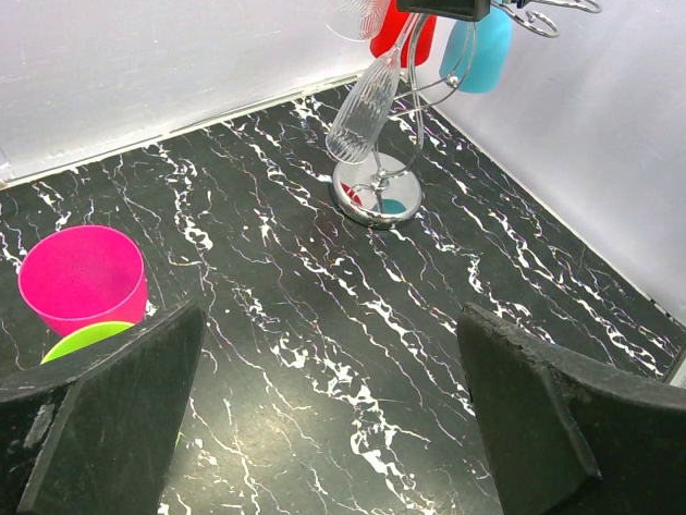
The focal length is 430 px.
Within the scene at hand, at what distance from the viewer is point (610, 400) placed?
6.8cm

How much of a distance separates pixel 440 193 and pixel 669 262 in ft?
1.234

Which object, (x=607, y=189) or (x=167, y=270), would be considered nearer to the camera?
(x=167, y=270)

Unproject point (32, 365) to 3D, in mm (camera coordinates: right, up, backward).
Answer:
(-309, -107, -413)

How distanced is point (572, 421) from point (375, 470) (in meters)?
0.410

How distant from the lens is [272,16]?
64.0 centimetres

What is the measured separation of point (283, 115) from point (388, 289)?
0.352 m

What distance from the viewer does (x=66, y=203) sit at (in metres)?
0.523

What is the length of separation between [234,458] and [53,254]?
0.818 feet

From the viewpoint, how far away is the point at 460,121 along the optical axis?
0.836m

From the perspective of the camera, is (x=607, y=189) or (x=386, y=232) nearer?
(x=386, y=232)

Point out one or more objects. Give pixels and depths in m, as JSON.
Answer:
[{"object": "pink cup", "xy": [83, 279], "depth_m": 0.364}]

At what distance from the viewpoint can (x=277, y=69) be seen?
0.716 metres

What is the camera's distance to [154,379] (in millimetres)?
109

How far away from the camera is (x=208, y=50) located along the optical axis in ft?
1.985

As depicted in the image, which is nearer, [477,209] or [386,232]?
[386,232]

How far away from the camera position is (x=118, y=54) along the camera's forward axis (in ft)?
1.719

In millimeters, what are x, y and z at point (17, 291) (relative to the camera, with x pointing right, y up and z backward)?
(-352, -36, -449)
